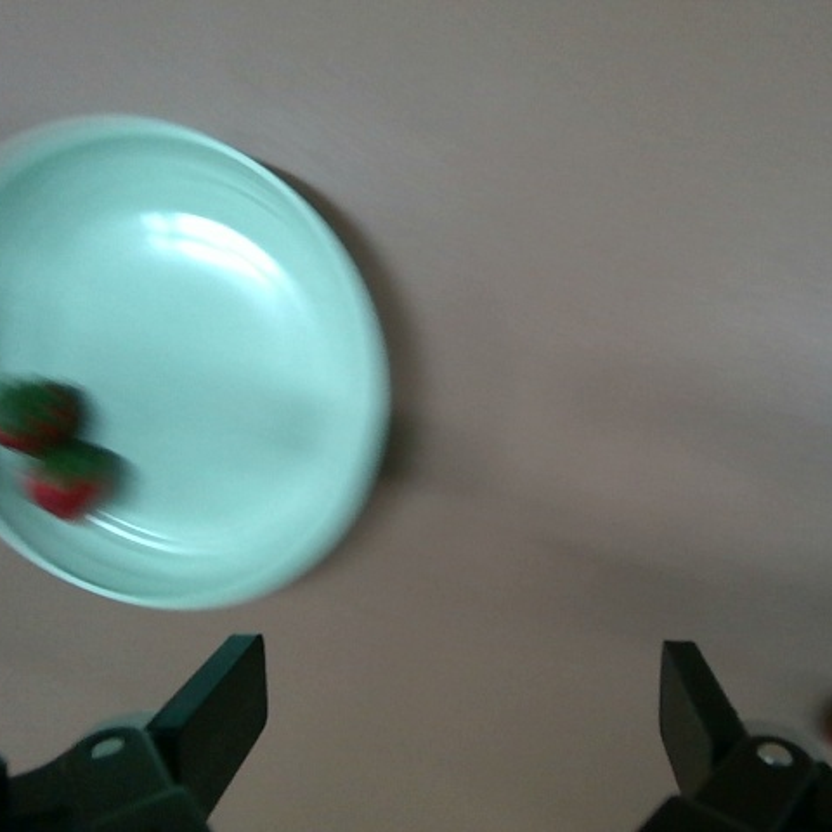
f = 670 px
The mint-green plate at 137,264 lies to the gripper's left.
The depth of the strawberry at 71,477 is 28 centimeters.
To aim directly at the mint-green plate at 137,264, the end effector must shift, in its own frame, up.
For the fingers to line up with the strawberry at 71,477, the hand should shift 18 centimeters left.
